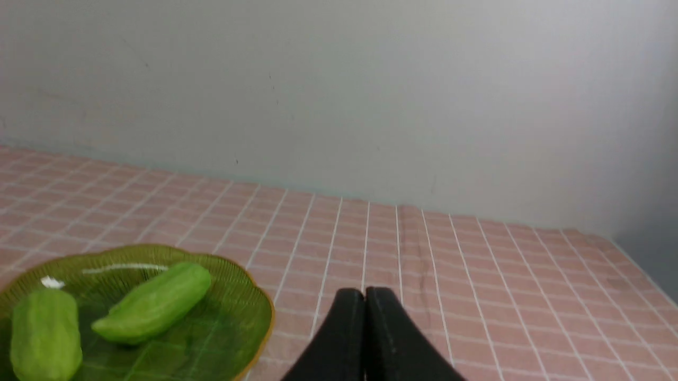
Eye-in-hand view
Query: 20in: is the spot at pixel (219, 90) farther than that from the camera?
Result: yep
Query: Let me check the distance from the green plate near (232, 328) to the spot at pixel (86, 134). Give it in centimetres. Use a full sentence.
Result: The real-world distance between the green plate near (232, 328) and the spot at pixel (86, 134) is approximately 52.3cm.
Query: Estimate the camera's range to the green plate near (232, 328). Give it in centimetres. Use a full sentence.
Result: In this image, the depth of the green plate near (232, 328) is roughly 45.6cm.
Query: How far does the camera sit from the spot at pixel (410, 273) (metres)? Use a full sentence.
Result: Along the camera's viewing axis, the spot at pixel (410, 273) is 0.614m out.
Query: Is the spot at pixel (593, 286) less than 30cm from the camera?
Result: nope
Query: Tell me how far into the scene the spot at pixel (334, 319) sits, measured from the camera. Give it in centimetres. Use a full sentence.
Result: The range from the camera to the spot at pixel (334, 319) is 9.7cm.
